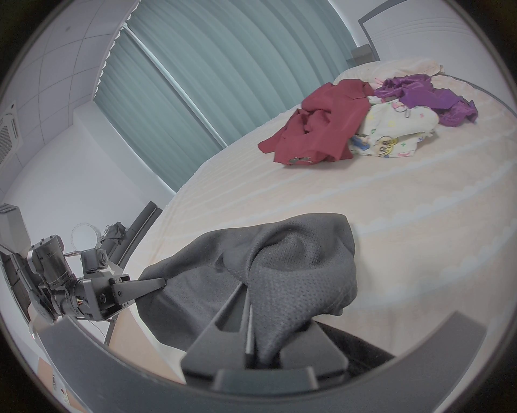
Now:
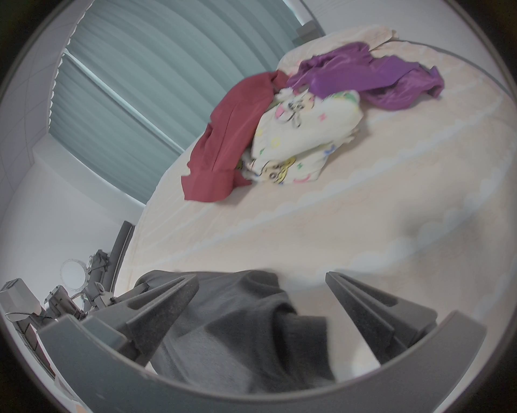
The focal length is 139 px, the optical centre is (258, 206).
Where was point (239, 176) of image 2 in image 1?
[346, 148]
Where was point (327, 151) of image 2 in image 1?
[420, 138]
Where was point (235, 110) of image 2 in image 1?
[344, 99]
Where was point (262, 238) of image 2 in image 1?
[386, 187]
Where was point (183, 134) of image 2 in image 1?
[228, 129]
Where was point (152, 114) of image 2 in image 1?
[204, 104]
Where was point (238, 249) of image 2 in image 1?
[362, 196]
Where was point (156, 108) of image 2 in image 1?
[209, 99]
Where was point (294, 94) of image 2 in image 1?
[383, 101]
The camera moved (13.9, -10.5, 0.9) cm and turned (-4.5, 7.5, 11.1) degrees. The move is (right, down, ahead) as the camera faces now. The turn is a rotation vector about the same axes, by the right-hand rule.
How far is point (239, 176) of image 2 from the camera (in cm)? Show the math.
In image 1: (346, 148)
Lens distortion: too large to triangulate
Depth ≈ 21.1 cm
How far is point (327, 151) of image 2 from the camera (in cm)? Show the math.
In image 1: (420, 138)
Lens distortion: too large to triangulate
Depth ≈ 13.7 cm
